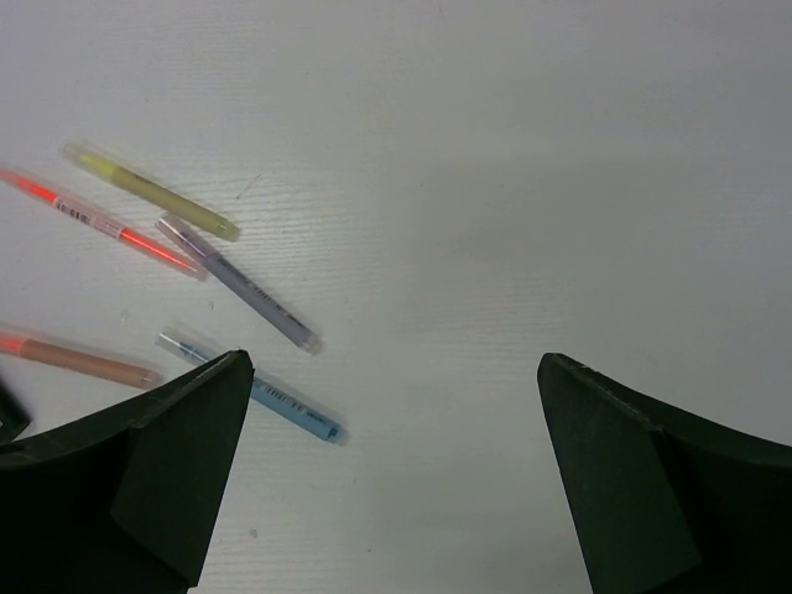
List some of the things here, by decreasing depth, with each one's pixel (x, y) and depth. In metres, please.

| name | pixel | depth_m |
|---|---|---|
| yellow pen | [86, 156] | 0.303 |
| orange pen | [71, 206] | 0.299 |
| orange pen | [24, 347] | 0.282 |
| blue pen | [314, 422] | 0.269 |

